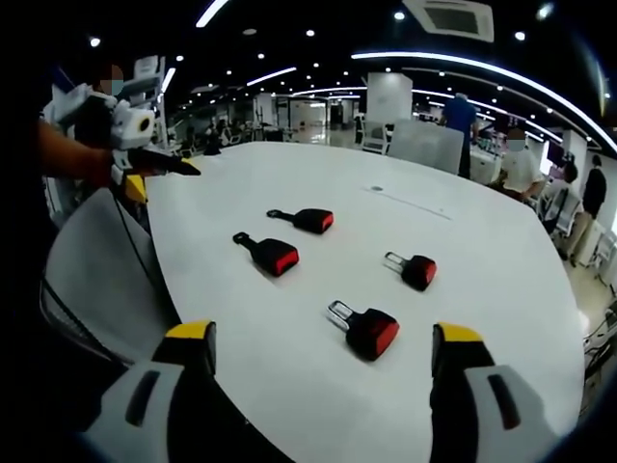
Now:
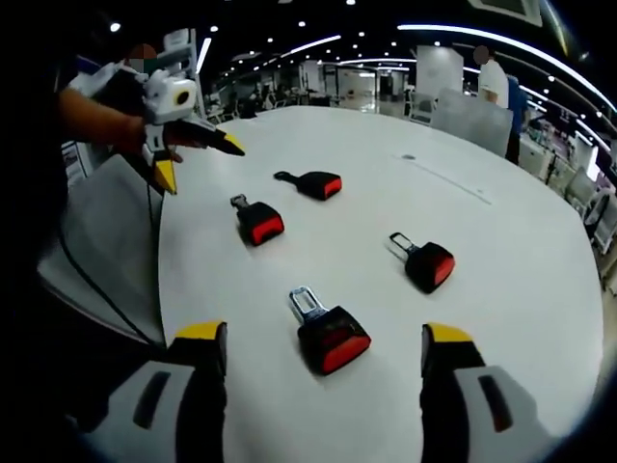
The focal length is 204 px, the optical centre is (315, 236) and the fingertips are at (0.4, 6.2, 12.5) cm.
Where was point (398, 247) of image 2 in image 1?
[392, 262]
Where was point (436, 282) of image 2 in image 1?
[427, 282]
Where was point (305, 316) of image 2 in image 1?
[347, 320]
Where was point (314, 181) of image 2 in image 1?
[310, 218]
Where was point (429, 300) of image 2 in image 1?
[423, 295]
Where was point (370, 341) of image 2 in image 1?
[398, 328]
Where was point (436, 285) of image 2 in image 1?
[427, 284]
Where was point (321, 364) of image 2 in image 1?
[373, 348]
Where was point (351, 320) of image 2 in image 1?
[384, 314]
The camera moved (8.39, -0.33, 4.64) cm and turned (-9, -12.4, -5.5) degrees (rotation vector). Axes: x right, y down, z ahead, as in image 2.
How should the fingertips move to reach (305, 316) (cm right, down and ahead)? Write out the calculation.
In image 1: (347, 320)
Lens distortion: small
With the camera's turn undone = (347, 320) rotated by (9, 12.4, 5.5) degrees = (385, 293)
Shift in x = 385 - 305 = 80 px
Pixels from centre = 385 - 315 = 70 px
Depth = (focal length · move right - pixels from centre · move ahead) / shift = (204 · 8.39 - 70 · 4.64) / 80 = (1711.56 - 324.8) / 80 = 1386.76 / 80 = 17.3 cm
Right of the camera ≈ -0.9 cm
Down from the camera ≈ 7.1 cm
From the fingertips = (right, down, depth) - fingertips = (-0.9, 7.1, 17.3) - (0.4, 6.2, 12.5) = (-1.3, 0.9, 4.8) cm
Between the fingers? no
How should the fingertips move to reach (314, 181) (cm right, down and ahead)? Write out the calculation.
In image 1: (310, 218)
Lens distortion: small
With the camera's turn undone = (310, 218) rotated by (9, 12.4, 5.5) degrees = (359, 186)
Shift in x = 359 - 314 = 45 px
Pixels from centre = 359 - 315 = 44 px
Depth = (focal length · move right - pixels from centre · move ahead) / shift = (204 · 8.39 - 44 · 4.64) / 45 = (1711.56 - 204.16) / 45 = 1507.4 / 45 = 33.5 cm
Right of the camera ≈ -0.2 cm
Down from the camera ≈ -9.3 cm
From the fingertips = (right, down, depth) - fingertips = (-0.2, -9.3, 33.5) - (0.4, 6.2, 12.5) = (-0.6, -15.5, 21.0) cm
Between the fingers? no
